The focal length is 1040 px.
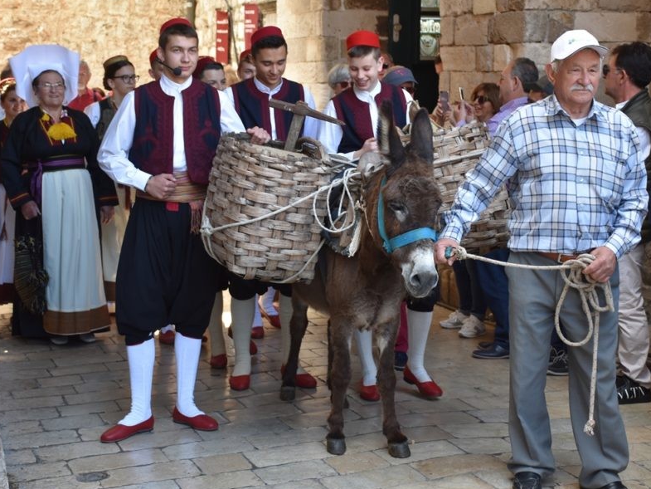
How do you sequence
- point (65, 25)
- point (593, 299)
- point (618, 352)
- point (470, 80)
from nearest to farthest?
point (593, 299) → point (618, 352) → point (470, 80) → point (65, 25)

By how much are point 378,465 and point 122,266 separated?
178 centimetres

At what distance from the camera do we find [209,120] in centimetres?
579

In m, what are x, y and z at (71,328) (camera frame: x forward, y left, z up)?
(7.83, 1.90, -0.63)

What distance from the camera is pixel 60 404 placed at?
6.37 metres

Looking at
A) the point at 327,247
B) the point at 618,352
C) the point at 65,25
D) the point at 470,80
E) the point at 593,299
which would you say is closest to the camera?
the point at 593,299

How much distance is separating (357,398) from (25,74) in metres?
3.40

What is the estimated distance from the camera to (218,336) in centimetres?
714

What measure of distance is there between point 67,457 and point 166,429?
636 millimetres

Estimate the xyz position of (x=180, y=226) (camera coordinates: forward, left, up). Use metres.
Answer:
(5.73, 0.80, 0.10)

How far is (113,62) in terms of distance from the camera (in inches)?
361

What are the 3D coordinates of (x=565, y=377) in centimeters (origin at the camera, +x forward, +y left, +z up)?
(693, -160, -88)

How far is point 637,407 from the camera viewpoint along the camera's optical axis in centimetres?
628

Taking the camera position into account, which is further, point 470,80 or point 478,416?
point 470,80

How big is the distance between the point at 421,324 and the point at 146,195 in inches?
76.6

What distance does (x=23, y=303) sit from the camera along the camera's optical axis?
7.89 m

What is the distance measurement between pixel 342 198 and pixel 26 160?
11.1 feet

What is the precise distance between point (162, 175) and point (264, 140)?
59cm

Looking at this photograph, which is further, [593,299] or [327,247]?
[327,247]

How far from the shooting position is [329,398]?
6494mm

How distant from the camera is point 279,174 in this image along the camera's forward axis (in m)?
5.25

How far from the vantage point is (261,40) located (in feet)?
21.7
